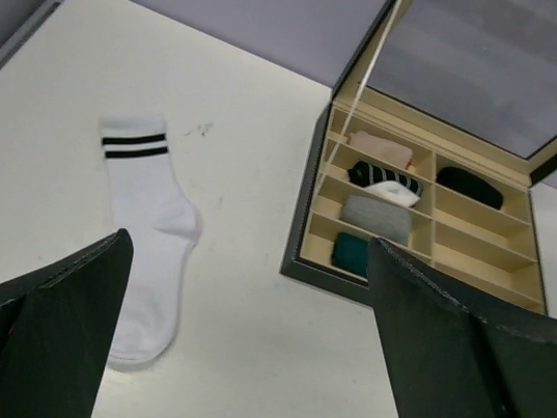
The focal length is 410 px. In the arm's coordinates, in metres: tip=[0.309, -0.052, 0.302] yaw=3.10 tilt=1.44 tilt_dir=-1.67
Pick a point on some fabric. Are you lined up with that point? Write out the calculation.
Fabric: at (161, 220)
Where the gripper would land if it went straight down: (153, 364)
Offset right in the image ~ -0.015 m
Offset up in the image ~ 0.145 m
Image right, in the arm's axes = (cos(yaw), sin(yaw)) = (cos(3.10), sin(3.10)) = (-0.999, 0.042)
Image up, in the arm's axes = (-sin(yaw), cos(yaw)) = (-0.042, -0.999)
Move = offset right * image right + offset up * image up = -0.015 * (-0.999, 0.042) + 0.145 * (-0.042, -0.999) = (0.009, -0.145) m
Goal = tip + move = (0.309, -0.052) + (0.009, -0.145) = (0.318, -0.197) m
Distance to move = sqrt(0.009**2 + (-0.145)**2) = 0.145 m
Lined up (within 0.02 m)? 0.145 >= 0.02, so no
